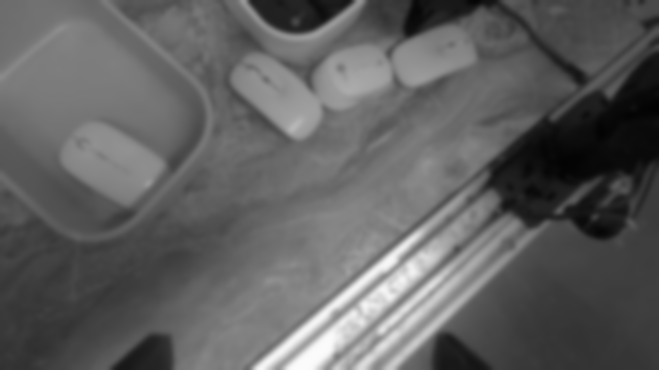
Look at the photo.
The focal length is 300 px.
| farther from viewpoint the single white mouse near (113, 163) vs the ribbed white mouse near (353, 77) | The ribbed white mouse. |
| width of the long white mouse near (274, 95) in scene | 6 cm. |
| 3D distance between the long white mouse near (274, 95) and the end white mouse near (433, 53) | 20 cm. |
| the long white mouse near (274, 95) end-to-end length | 11 cm. |
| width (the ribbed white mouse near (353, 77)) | 6 cm. |
